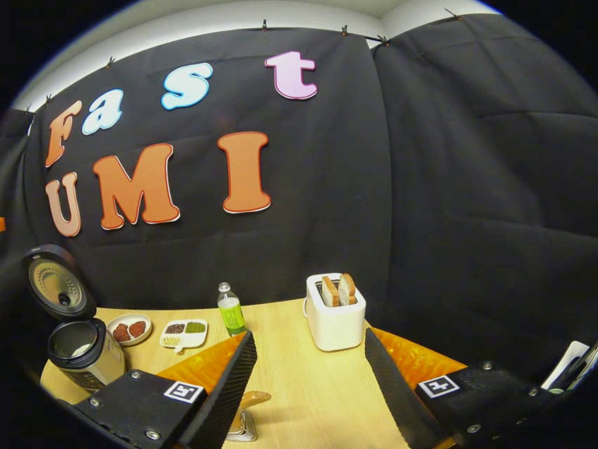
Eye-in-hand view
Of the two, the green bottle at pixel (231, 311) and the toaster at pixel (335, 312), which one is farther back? the green bottle
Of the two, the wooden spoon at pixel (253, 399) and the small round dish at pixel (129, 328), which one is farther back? the small round dish
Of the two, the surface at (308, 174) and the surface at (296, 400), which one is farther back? the surface at (308, 174)
